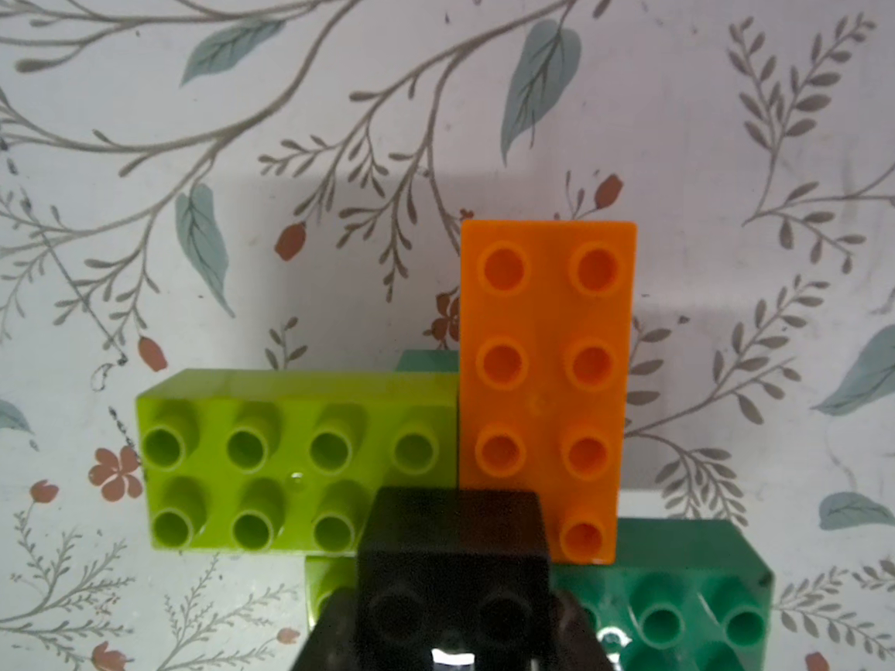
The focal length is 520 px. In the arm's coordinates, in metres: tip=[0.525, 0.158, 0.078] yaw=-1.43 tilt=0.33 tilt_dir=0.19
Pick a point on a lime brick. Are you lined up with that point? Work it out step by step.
Lime brick: at (271, 451)
Spot straight below the gripper: (457, 624)
Gap right in the picture ≈ -0.037 m
Gap up in the picture ≈ 0.026 m
Picture right, in the arm's axes = (cos(yaw), sin(yaw)) = (cos(-1.43), sin(-1.43)) = (0.140, -0.990)
Picture up, in the arm's axes = (-sin(yaw), cos(yaw)) = (0.990, 0.140)
Move = gap right · picture right + gap up · picture up = -0.037 · (0.140, -0.990) + 0.026 · (0.990, 0.140) = (0.021, 0.040) m
Goal = tip + move = (0.525, 0.158) + (0.021, 0.040) = (0.546, 0.198) m
Distance to move = √(0.021² + 0.040²) = 0.045 m
Lined up (within 0.02 m)? 0.045 ≥ 0.02, so no
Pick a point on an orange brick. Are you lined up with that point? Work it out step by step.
Orange brick: at (545, 274)
Spot straight below the gripper: (457, 624)
Gap right in the picture ≈ 0.015 m
Gap up in the picture ≈ 0.059 m
Picture right, in the arm's axes = (cos(yaw), sin(yaw)) = (cos(-1.43), sin(-1.43)) = (0.140, -0.990)
Picture up, in the arm's axes = (-sin(yaw), cos(yaw)) = (0.990, 0.140)
Move = gap right · picture right + gap up · picture up = 0.015 · (0.140, -0.990) + 0.059 · (0.990, 0.140) = (0.061, -0.007) m
Goal = tip + move = (0.525, 0.158) + (0.061, -0.007) = (0.586, 0.151) m
Distance to move = √(0.061² + (-0.007)²) = 0.061 m
Lined up (within 0.02 m)? 0.061 ≥ 0.02, so no
